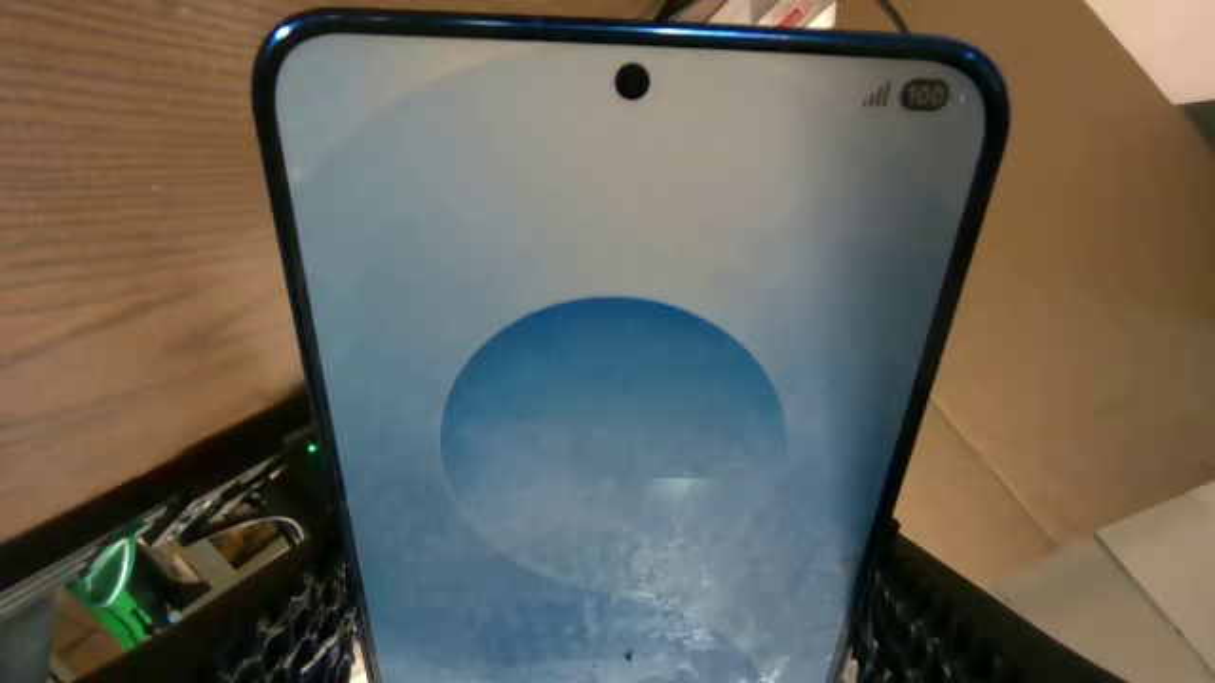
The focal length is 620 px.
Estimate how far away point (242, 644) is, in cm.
7.0
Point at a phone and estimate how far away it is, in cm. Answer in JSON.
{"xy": [627, 221], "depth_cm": 7.3}
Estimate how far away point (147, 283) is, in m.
0.203
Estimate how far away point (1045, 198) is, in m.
0.739
